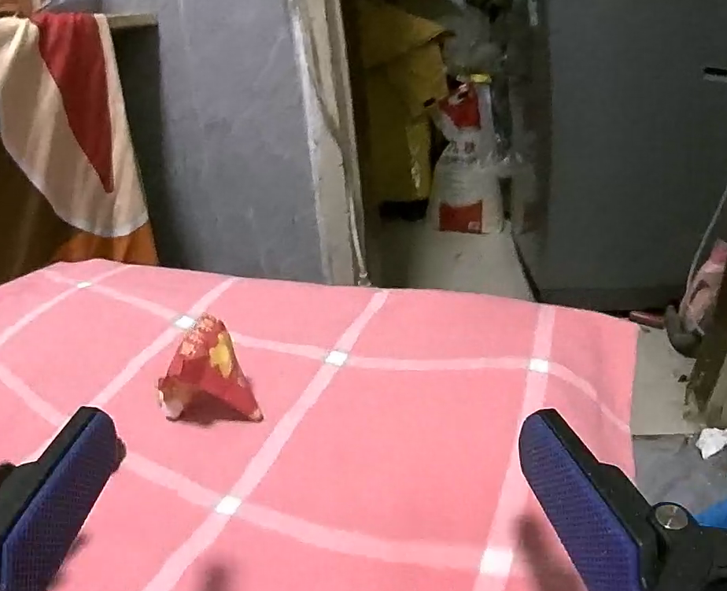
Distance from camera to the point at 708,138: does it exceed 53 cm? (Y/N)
Y
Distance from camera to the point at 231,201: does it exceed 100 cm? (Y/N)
N
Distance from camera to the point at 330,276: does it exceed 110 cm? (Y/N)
N
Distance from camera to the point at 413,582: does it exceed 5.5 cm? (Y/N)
Y
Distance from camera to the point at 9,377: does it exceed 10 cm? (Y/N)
Y
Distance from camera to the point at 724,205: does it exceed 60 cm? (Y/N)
Y
